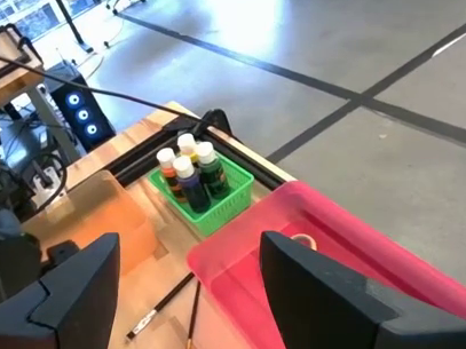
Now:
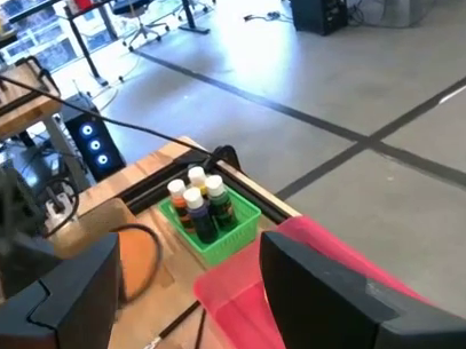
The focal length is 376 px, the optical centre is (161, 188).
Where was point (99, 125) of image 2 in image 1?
[85, 93]
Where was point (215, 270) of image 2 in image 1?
[209, 240]
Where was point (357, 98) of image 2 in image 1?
[349, 55]
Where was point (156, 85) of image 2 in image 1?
[142, 49]
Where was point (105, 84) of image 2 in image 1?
[91, 50]
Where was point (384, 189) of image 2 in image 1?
[377, 147]
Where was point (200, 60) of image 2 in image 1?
[187, 20]
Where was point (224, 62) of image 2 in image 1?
[212, 22]
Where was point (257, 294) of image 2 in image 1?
[253, 262]
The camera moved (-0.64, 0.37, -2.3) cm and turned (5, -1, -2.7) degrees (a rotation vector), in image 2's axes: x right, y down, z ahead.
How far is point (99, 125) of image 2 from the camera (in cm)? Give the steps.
In image 1: (85, 93)
Lens distortion: small
With the camera's turn undone = (85, 93) rotated by (-5, 1, 2.7) degrees = (97, 124)
Disparity in x = 97 - 99 = -2 px, too small to triangulate
Depth: about 247.8 cm
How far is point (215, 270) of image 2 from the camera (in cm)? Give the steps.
In image 1: (209, 240)
Lens distortion: small
With the camera's turn undone = (209, 240) rotated by (-5, 1, 2.7) degrees = (213, 277)
Disparity in y = 277 - 270 = 7 px, too small to triangulate
Depth: about 49.5 cm
